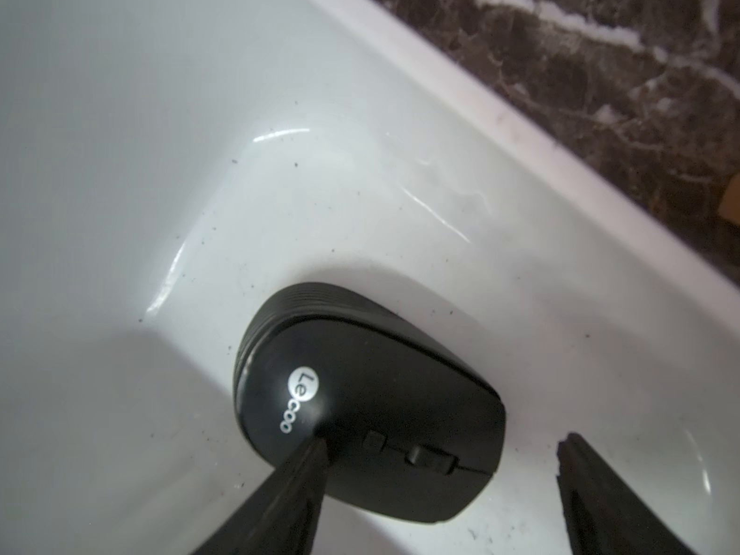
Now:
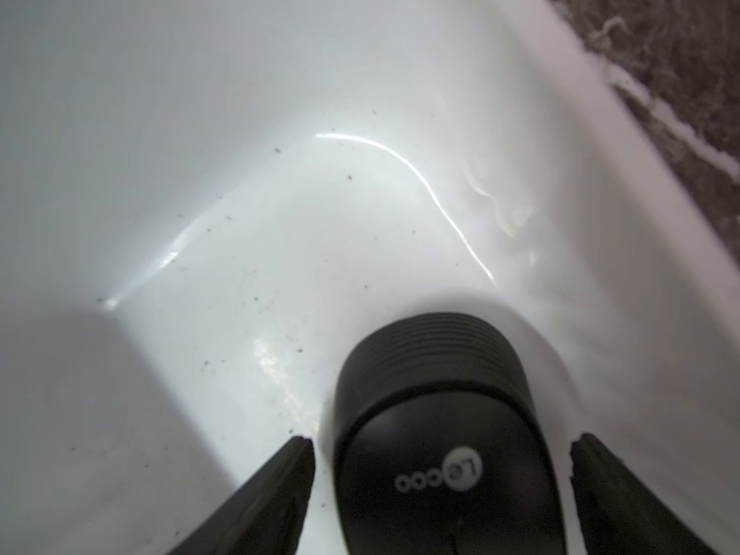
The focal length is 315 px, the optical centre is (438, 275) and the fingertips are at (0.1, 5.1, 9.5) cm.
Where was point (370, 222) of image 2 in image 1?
[322, 197]
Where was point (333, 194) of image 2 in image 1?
[288, 183]
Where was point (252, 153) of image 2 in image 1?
[215, 169]
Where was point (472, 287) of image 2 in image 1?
[419, 224]
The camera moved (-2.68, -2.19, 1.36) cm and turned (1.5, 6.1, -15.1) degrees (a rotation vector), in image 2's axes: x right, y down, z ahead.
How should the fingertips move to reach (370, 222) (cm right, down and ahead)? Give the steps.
Same point in image 1: (322, 197)
Lens distortion: small
Corrected for the turn = (322, 197) rotated by (-1.5, -6.1, 15.1) degrees = (308, 170)
Parallax in x = 308 − 370 = -62 px
Pixels from centre = 308 − 438 = -130 px
Depth = (focal length × move right − pixels from centre × move ahead) / parallax = (315 × (-2.68) − (-130) × 1.36) / (-62) = (-844.2 − (-176.8)) / (-62) = -667.4 / (-62) = 10.8 cm
Right of the camera = (x − centre x) × depth / focal length = (370 − 438) × 10.8 / 315 = -2.3 cm
Down from the camera = (y − centre y) × depth / focal length = (222 − 275) × 10.8 / 315 = -1.8 cm
Offset = (right, down, depth) − fingertips = (-2.3, -1.8, 10.8) − (0.1, 5.1, 9.5) = (-2.4, -6.9, 1.3) cm
If I closed now, would that point be between the fingertips? no
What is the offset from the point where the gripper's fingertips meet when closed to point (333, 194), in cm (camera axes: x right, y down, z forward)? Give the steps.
Same point in image 1: (288, 183)
Lens distortion: small
Corrected for the turn = (288, 183) rotated by (-1.5, -6.1, 15.1) degrees = (277, 145)
Parallax in x = 277 − 333 = -56 px
Pixels from centre = 277 − 438 = -161 px
Depth = (focal length × move right − pixels from centre × move ahead) / parallax = (315 × (-2.68) − (-161) × 1.36) / (-56) = (-844.2 − (-218.96)) / (-56) = -625.24 / (-56) = 11.2 cm
Right of the camera ≈ -3.7 cm
Down from the camera ≈ -2.7 cm
Offset = (right, down, depth) − fingertips = (-3.7, -2.7, 11.2) − (0.1, 5.1, 9.5) = (-3.8, -7.8, 1.7) cm
If I closed now, would that point be between the fingertips? no
